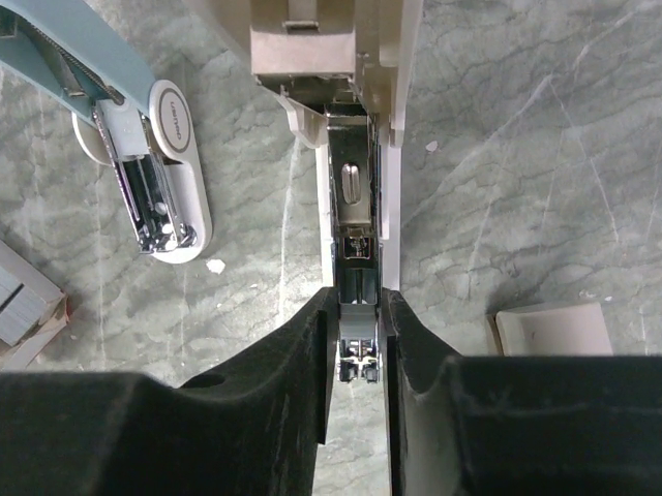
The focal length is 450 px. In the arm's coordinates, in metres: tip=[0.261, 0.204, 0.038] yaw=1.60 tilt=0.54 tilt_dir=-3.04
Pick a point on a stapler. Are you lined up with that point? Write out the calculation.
Stapler: pixel (102, 67)
Where the gripper would land: (360, 299)
Error right in the picture ≈ -0.066 m
Error up in the picture ≈ 0.073 m
Picture right, in the arm's axes = (cos(yaw), sin(yaw)) = (cos(1.60), sin(1.60)) = (-0.029, 1.000)
Picture up, in the arm's axes = (-sin(yaw), cos(yaw)) = (-1.000, -0.029)
Move = error right × picture right + error up × picture up = -0.066 × (-0.029, 1.000) + 0.073 × (-1.000, -0.029) = (-0.071, -0.068) m
New position = tip + move = (0.261, 0.204) + (-0.071, -0.068) = (0.190, 0.136) m
Length of the move = √((-0.071)² + (-0.068)²) = 0.098 m
Lined up (within 0.02 m)? 0.098 ≥ 0.02, so no
